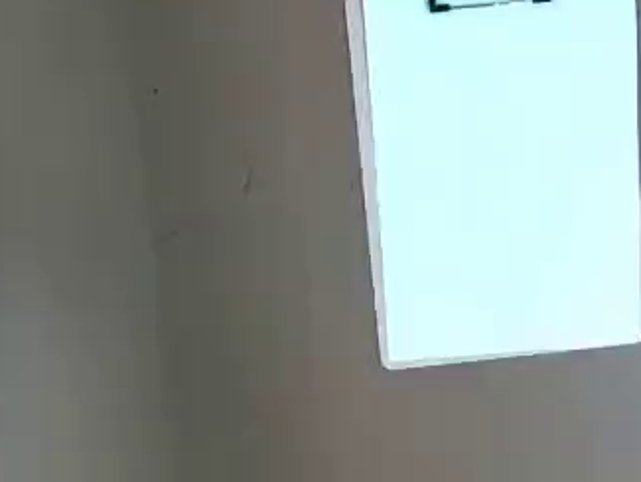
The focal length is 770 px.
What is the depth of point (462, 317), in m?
0.627
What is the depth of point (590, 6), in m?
0.591
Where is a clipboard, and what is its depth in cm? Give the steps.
Position in the image: (499, 162)
Edge pixels: (361, 177), (640, 151)
Span in pixels = sqrt((640 - 361)^2 + (177 - 151)^2) = 280 px
True span ≈ 22.4 cm
Depth = focal length * true span / span in pixels = 770 * 22.4 / 280 = 61.6 cm
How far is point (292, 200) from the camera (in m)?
0.609
